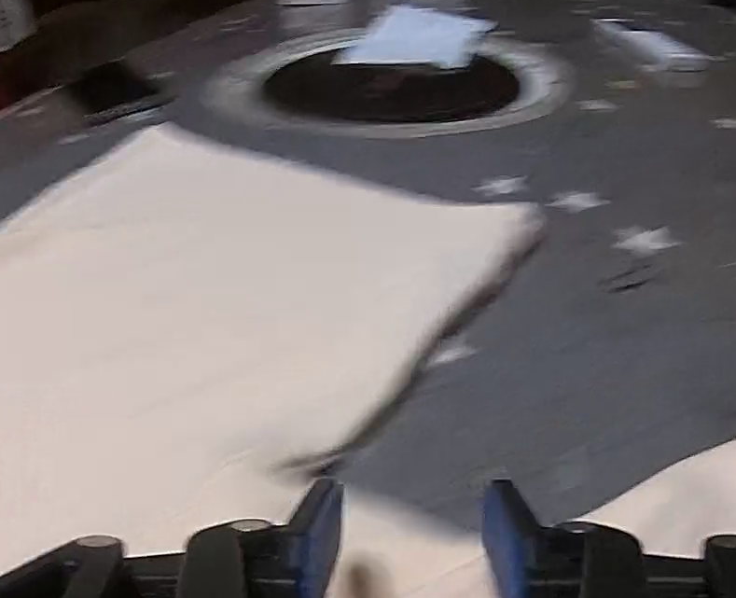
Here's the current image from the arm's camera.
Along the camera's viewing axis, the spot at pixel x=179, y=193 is 398 millimetres out.
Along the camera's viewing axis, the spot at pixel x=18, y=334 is 298 millimetres out.
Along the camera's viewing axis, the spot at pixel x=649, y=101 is 534 millimetres out.
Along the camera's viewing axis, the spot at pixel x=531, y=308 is 307 millimetres out.
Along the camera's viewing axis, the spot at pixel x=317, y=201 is 381 millimetres out.
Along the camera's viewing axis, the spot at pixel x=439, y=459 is 238 millimetres out.
